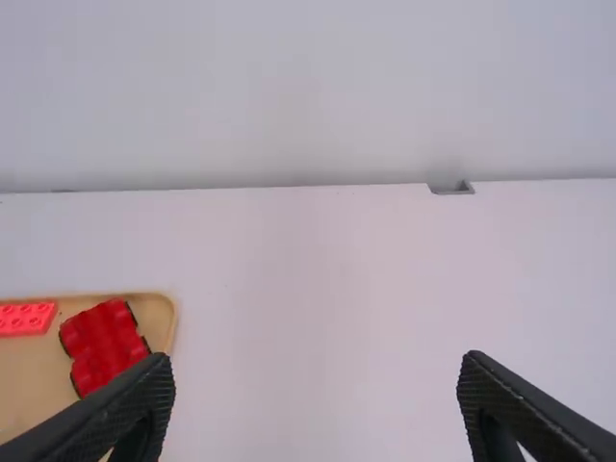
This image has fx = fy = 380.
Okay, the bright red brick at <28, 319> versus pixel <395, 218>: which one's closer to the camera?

The bright red brick at <28, 319>.

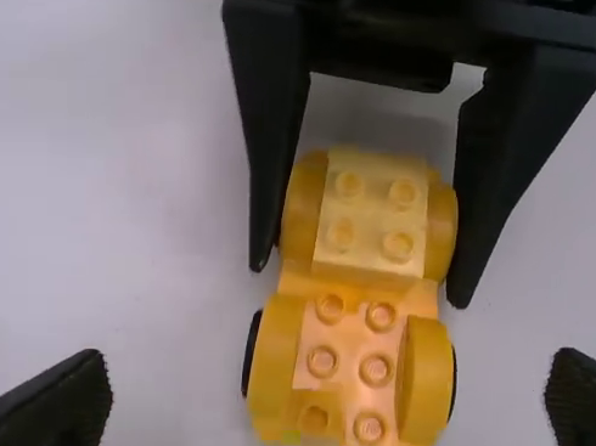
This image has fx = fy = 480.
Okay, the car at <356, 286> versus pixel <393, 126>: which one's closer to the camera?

The car at <356, 286>.

